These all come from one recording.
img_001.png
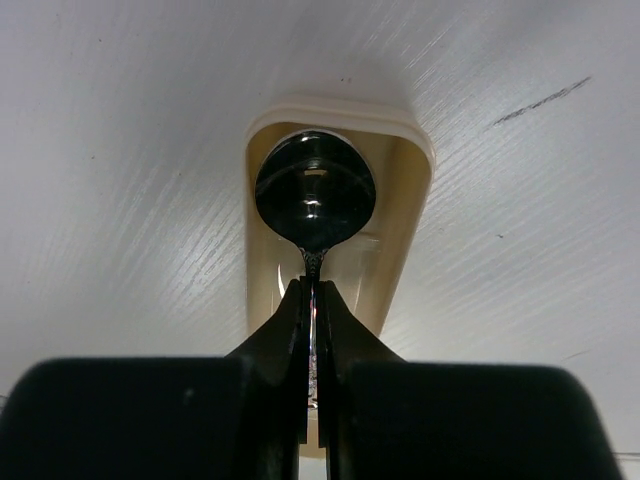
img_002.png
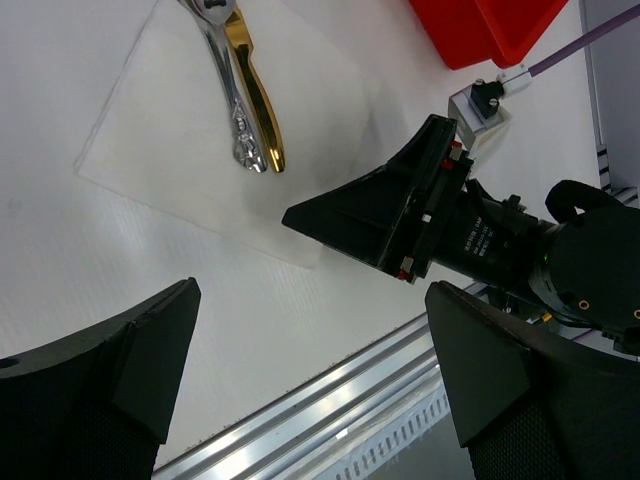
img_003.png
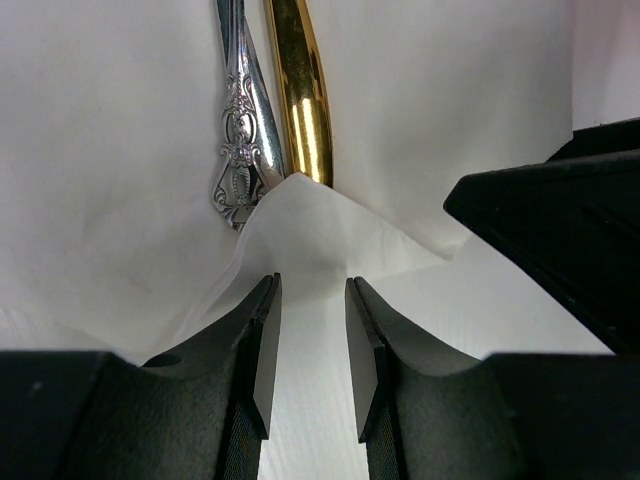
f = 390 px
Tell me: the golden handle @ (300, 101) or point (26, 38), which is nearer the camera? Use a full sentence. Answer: The golden handle @ (300, 101) and point (26, 38) differ in depth, and the closer of them is point (26, 38).
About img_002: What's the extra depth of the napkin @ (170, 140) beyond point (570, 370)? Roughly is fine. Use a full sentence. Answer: Compared with point (570, 370), the napkin @ (170, 140) is farther from the lens by 23 centimeters.
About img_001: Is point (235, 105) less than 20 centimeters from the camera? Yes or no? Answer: Yes
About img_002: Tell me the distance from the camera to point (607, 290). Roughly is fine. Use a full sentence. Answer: The picture puts point (607, 290) at a depth of 18 centimeters.
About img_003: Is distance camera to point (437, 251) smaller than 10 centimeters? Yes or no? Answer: No
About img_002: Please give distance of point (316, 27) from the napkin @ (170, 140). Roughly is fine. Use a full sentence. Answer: As the crow flies, point (316, 27) to the napkin @ (170, 140) is 17 centimeters.
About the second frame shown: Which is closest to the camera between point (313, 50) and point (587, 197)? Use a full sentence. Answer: Checking point (313, 50) against point (587, 197), the one with less depth is point (587, 197).
